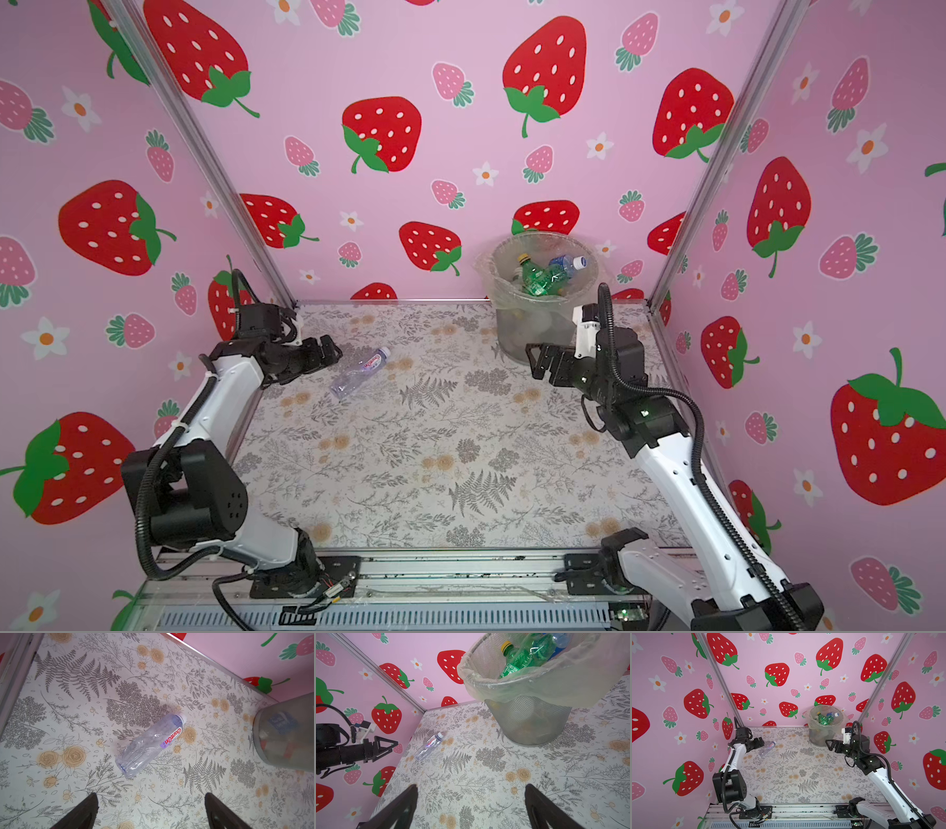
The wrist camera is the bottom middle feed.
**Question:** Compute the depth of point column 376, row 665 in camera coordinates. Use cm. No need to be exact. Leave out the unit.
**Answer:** 66

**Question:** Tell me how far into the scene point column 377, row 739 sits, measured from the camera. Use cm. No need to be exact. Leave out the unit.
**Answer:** 40

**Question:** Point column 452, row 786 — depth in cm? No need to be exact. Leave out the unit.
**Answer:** 45

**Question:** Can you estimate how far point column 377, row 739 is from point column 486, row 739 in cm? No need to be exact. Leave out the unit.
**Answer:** 42

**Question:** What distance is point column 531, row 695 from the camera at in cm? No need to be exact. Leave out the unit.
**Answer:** 17

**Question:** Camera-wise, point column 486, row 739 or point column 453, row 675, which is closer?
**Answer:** point column 486, row 739

